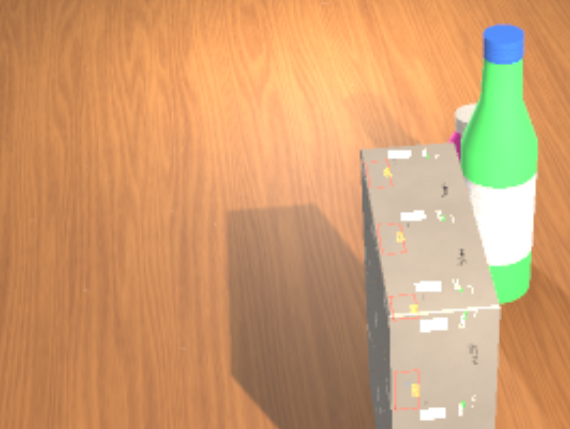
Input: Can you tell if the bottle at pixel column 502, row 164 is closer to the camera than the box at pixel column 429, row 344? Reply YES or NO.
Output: NO.
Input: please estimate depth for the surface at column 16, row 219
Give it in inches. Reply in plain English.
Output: The distance between the lens and the surface at column 16, row 219 is 47.1 inches.
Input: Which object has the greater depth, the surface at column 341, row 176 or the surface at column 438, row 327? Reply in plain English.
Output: For the surface at column 341, row 176 versus the surface at column 438, row 327, the deeper object is the surface at column 341, row 176.
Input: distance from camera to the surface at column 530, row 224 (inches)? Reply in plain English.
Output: The distance between the lens and the surface at column 530, row 224 is 40.2 inches.
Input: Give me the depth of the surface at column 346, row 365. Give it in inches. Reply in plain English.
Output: The estimated depth of the surface at column 346, row 365 from the camera is 39.5 inches.
